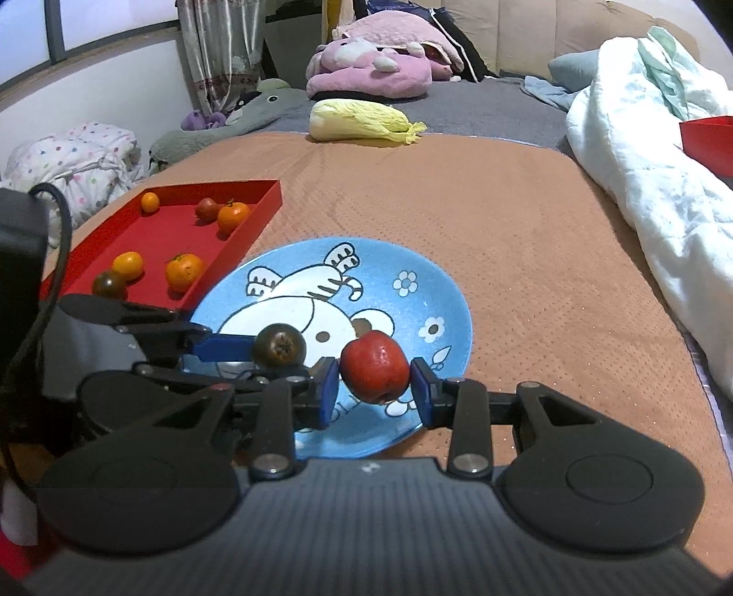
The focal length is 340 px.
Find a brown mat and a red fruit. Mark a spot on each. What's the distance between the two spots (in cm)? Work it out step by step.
Brown mat: pixel (527, 229), depth ~ 34.5 cm
Red fruit: pixel (374, 366), depth ~ 13.4 cm
Difference across the image ~ 19.3 cm
Depth difference = 34.5 - 13.4 = 21.1 cm
Total distance = sqrt(difference across the image**2 + depth difference**2) = sqrt(19.3**2 + 21.1**2) = 28.6 cm
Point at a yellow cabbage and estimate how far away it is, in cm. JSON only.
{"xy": [362, 120], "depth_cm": 52.9}
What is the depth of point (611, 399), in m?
0.184
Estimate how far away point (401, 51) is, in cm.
92.5
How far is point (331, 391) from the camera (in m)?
0.118
